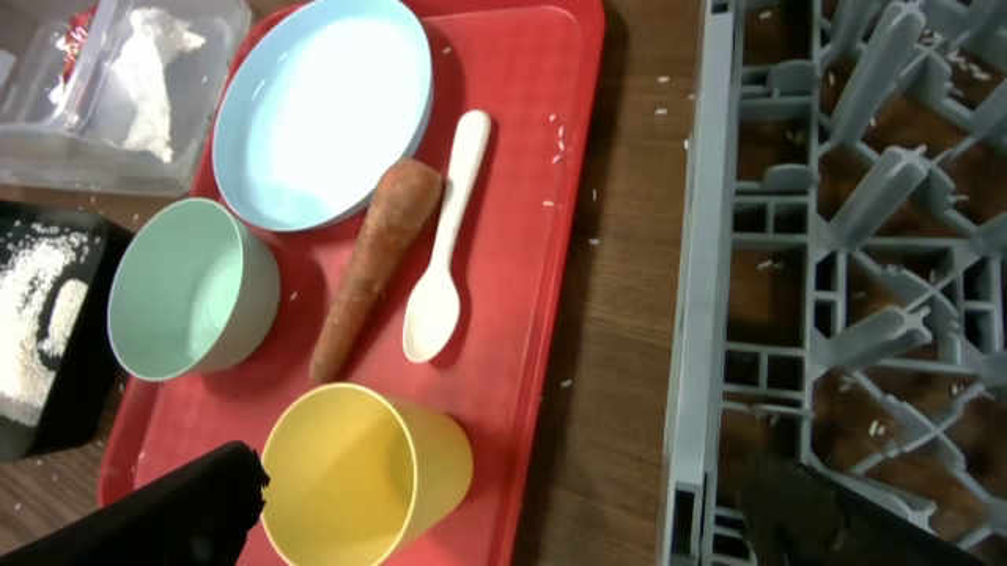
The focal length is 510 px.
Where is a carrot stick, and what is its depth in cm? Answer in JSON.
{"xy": [406, 194], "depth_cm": 29.0}
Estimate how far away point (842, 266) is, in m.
0.22
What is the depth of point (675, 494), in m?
0.16
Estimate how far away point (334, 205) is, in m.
0.35
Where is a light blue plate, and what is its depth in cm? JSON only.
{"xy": [326, 104], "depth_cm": 37.3}
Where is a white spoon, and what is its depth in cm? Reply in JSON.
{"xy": [435, 304], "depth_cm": 29.2}
